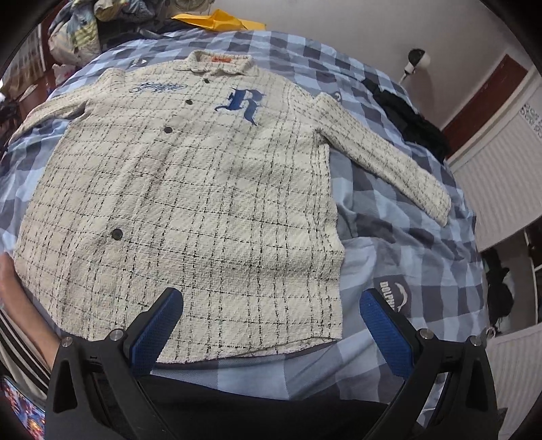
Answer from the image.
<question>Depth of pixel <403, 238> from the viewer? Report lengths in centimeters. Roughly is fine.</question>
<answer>about 33 cm</answer>
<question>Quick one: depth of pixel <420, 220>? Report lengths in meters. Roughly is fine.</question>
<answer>about 0.38 m</answer>
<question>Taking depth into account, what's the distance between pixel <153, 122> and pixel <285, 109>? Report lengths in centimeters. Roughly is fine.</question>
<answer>about 27 cm</answer>
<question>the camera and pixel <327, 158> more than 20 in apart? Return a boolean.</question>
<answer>false</answer>
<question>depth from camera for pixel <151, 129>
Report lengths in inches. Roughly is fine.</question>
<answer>about 11 in</answer>
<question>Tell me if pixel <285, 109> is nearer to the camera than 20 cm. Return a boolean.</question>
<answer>false</answer>
